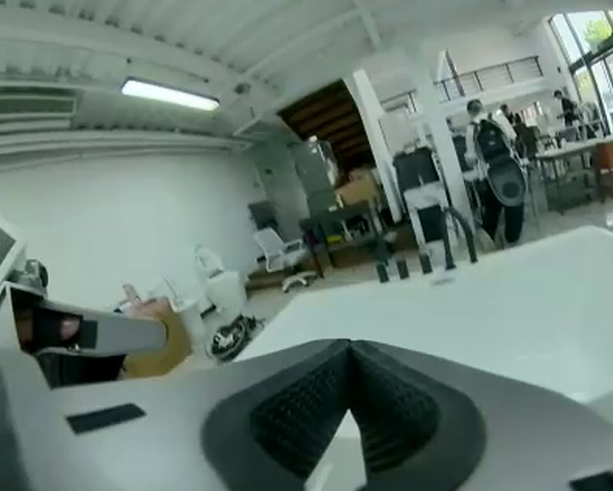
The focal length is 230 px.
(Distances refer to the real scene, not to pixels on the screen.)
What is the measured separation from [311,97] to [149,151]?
2684 millimetres

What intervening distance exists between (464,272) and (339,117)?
3.91 m

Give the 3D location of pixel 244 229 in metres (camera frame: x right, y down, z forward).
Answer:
(-1.212, -0.307, 4.574)

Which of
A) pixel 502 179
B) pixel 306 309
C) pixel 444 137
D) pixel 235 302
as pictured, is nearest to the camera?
pixel 306 309

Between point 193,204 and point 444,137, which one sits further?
point 193,204

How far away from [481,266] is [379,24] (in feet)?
10.02

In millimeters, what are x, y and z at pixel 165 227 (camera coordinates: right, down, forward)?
(-2062, -227, 3253)

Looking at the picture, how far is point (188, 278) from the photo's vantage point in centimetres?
342.4

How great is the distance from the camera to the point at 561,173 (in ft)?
5.81

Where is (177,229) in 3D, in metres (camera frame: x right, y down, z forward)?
(-1.954, -0.219, 3.424)

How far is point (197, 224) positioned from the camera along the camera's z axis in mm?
3731

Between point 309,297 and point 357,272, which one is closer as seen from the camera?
point 309,297

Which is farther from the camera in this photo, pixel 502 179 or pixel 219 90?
pixel 219 90

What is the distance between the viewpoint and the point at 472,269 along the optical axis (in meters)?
0.78

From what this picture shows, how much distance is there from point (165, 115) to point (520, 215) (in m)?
4.59

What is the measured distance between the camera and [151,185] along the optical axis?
10.286ft

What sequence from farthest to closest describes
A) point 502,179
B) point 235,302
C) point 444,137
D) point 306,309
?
1. point 235,302
2. point 444,137
3. point 502,179
4. point 306,309

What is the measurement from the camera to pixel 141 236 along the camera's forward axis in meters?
2.95

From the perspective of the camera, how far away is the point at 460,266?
0.84 meters

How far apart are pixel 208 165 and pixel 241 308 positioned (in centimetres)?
257.4

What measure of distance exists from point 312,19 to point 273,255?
116.43 inches

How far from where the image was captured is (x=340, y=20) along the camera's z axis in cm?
166.5

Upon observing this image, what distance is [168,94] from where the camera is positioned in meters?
2.00
